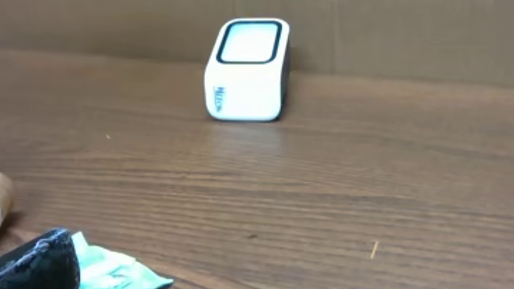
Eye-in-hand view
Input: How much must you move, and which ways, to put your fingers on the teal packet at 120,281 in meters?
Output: 0.119 meters to the left / 0.173 meters down / 0.151 meters forward
